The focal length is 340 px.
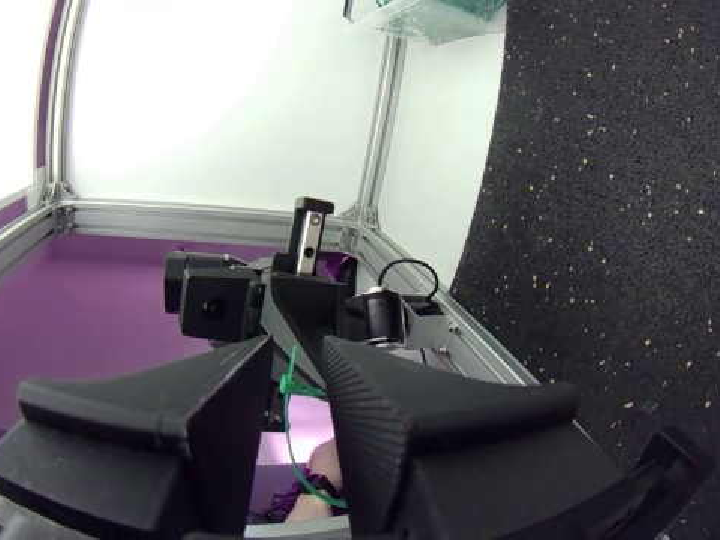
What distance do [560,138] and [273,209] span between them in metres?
0.618

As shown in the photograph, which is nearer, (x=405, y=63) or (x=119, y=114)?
(x=119, y=114)

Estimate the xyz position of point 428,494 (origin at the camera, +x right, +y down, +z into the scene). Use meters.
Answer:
(0.010, 0.028, 0.036)

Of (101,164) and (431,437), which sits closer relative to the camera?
(431,437)

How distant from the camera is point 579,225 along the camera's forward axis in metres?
0.309

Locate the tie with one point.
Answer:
(285, 380)

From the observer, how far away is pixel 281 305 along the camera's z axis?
177 mm

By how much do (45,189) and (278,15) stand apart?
2.130ft

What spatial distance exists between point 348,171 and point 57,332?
74.21 inches

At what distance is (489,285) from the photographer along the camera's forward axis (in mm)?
442

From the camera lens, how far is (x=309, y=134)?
2.356ft

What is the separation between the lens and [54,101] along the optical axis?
0.433 meters

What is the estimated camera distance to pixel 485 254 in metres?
0.453

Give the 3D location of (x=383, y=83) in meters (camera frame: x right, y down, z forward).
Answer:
(0.067, -0.420, 0.693)

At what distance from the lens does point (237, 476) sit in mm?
62

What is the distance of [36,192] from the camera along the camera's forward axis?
46.1cm

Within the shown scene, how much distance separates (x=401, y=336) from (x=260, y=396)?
391 millimetres

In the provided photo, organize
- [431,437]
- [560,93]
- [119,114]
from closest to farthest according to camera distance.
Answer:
[431,437] → [560,93] → [119,114]
